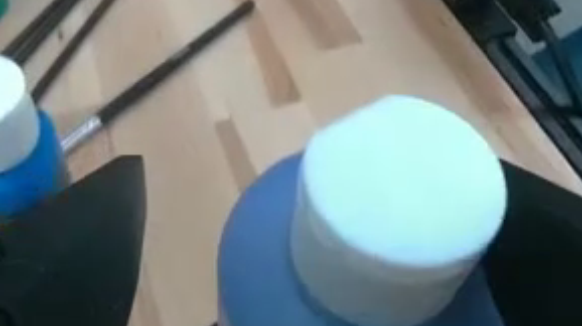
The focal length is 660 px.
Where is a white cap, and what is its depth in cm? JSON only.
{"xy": [403, 190], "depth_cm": 9.4}
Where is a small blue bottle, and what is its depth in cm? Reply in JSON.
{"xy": [357, 316], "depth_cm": 10.1}
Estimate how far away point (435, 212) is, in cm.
9.1
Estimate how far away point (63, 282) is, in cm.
6.9
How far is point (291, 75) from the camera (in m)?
0.32
